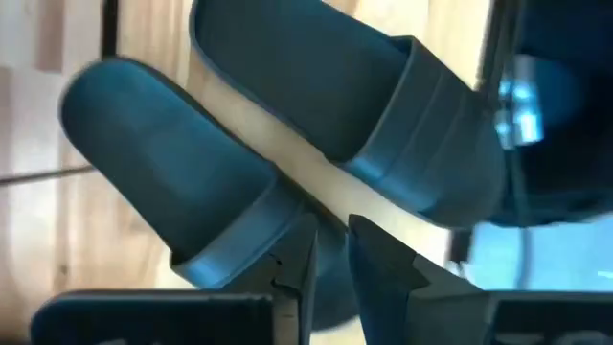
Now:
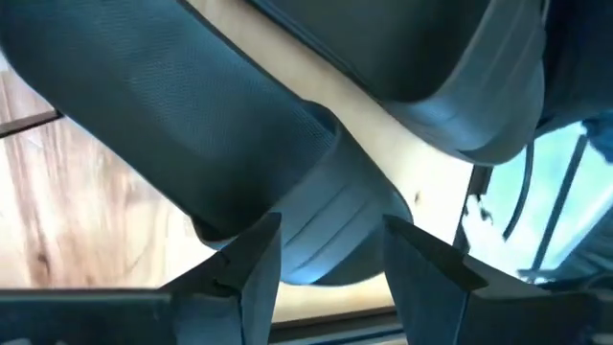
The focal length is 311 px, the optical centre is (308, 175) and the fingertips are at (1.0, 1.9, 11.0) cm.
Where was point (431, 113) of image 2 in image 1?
[365, 170]
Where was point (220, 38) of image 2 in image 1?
[203, 115]
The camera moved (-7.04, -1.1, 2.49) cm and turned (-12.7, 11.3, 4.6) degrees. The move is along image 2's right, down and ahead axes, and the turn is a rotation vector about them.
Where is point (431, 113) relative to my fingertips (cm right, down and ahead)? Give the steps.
Same point in image 1: (365, 170)
Lens distortion: small
With the camera's turn undone = (365, 170) rotated by (12.7, -11.3, -4.6) degrees = (300, 98)
Shift in x = 300 - 431 = -131 px
Pixels from centre = 300 - 308 = -8 px
Depth = (focal length * move right - pixels from centre * move ahead) / shift = (311 * (-7.04) - (-8) * 2.49) / (-131) = (-2189.44 - (-19.92)) / (-131) = -2169.52 / (-131) = 16.6 cm
Right of the camera = (x - centre x) * depth / focal length = (431 - 308) * 16.6 / 311 = 6.6 cm
Down from the camera = (y - centre y) * depth / focal length = (113 - 175) * 16.6 / 311 = -3.3 cm
Offset = (right, down, depth) - fingertips = (6.6, -3.3, 16.6) - (1.0, 1.9, 11.0) = (5.6, -5.2, 5.6) cm
Would closing now pinch that exact spot? no
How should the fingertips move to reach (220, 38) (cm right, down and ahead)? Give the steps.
Same point in image 1: (203, 115)
Lens distortion: small
With the camera's turn undone = (203, 115) rotated by (12.7, -11.3, -4.6) degrees = (109, 42)
Shift in x = 109 - 220 = -111 px
Pixels from centre = 109 - 308 = -199 px
Depth = (focal length * move right - pixels from centre * move ahead) / shift = (311 * (-7.04) - (-199) * 2.49) / (-111) = (-2189.44 - (-495.51)) / (-111) = -1693.93 / (-111) = 15.3 cm
Right of the camera = (x - centre x) * depth / focal length = (220 - 308) * 15.3 / 311 = -4.3 cm
Down from the camera = (y - centre y) * depth / focal length = (38 - 175) * 15.3 / 311 = -6.7 cm
Offset = (right, down, depth) - fingertips = (-4.3, -6.7, 15.3) - (1.0, 1.9, 11.0) = (-5.3, -8.6, 4.3) cm
Would closing now pinch that exact spot? no
